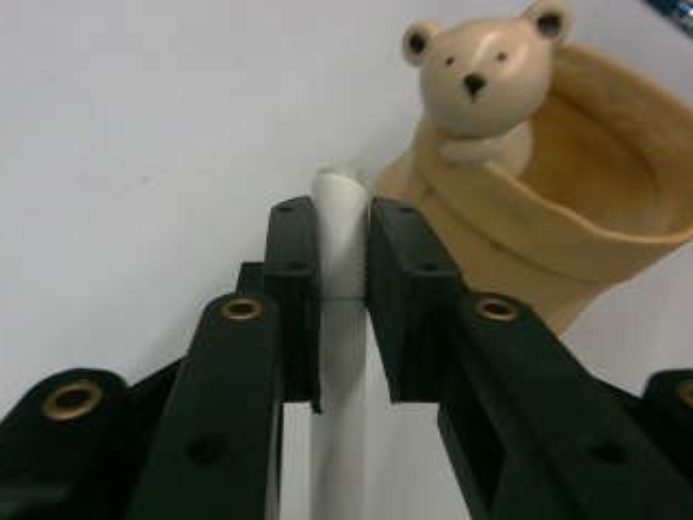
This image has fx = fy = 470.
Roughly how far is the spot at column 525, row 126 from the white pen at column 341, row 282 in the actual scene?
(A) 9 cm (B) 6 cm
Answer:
(B) 6 cm
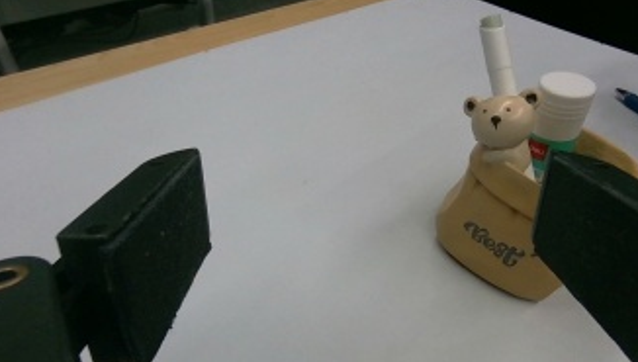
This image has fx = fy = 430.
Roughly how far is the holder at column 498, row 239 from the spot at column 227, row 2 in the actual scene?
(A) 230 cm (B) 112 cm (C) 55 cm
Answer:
(A) 230 cm
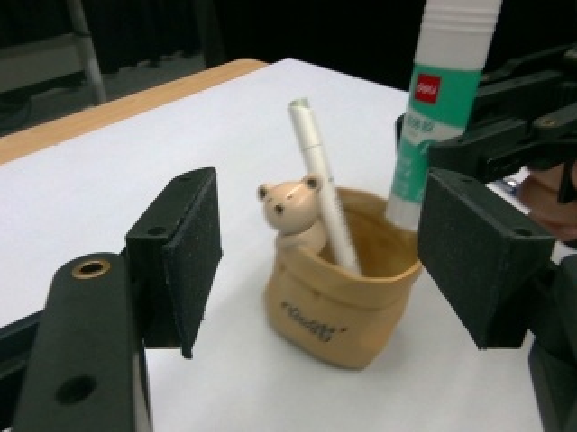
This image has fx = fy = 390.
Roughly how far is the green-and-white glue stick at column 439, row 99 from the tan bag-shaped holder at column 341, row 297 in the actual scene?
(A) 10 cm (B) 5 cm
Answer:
(A) 10 cm
